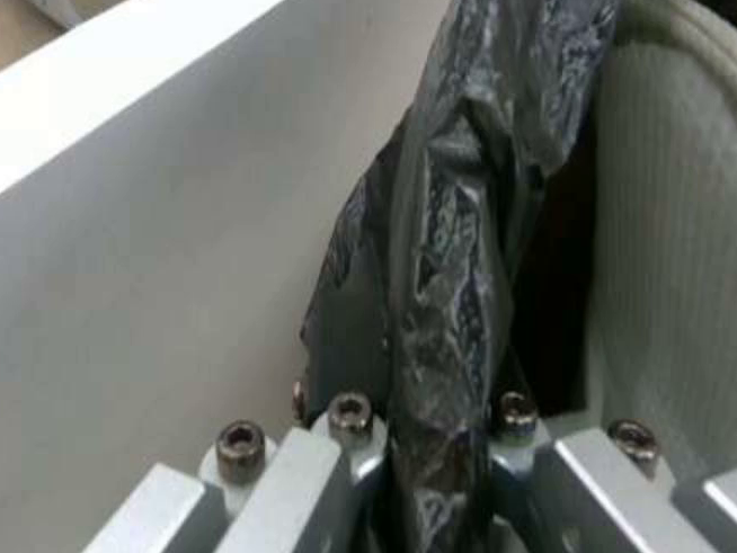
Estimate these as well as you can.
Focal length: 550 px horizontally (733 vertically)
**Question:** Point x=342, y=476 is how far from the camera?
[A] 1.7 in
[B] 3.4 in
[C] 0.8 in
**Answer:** B

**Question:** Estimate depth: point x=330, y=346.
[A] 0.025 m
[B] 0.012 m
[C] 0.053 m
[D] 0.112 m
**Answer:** D

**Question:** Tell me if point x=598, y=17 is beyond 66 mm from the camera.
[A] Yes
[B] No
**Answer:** A

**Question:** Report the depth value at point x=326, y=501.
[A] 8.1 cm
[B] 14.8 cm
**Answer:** A

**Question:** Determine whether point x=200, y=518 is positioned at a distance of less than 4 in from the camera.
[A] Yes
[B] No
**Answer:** A

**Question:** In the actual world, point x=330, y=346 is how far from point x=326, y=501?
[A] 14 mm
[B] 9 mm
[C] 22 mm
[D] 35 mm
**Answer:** D

